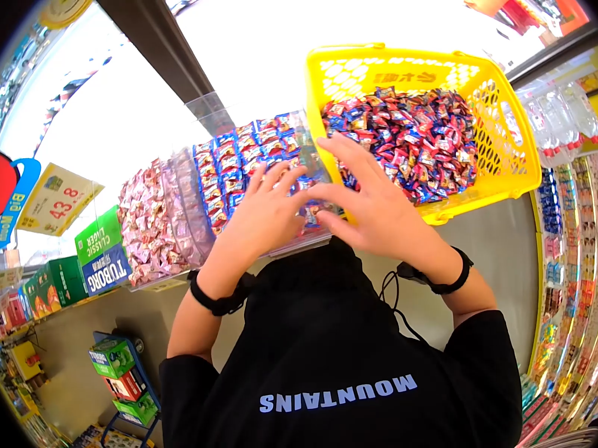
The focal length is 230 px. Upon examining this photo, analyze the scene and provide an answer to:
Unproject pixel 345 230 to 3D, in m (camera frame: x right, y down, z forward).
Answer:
(0.052, 0.007, 0.254)

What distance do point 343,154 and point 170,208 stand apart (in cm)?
38.9

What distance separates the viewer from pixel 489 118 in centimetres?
36.7

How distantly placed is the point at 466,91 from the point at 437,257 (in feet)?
1.58

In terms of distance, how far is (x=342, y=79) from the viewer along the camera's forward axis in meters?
0.36

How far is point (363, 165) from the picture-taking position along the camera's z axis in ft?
0.72

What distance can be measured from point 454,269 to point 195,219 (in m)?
0.47

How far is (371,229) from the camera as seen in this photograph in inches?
8.74

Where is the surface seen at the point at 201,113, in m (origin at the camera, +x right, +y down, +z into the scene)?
(-0.236, -0.265, 0.467)

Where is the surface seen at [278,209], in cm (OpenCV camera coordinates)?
(-2.6, -1.9, 29.8)

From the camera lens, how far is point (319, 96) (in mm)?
399

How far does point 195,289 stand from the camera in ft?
0.94

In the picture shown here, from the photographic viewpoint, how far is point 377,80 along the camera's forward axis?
0.37m

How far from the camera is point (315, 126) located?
27.3cm

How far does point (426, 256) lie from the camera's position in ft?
0.77
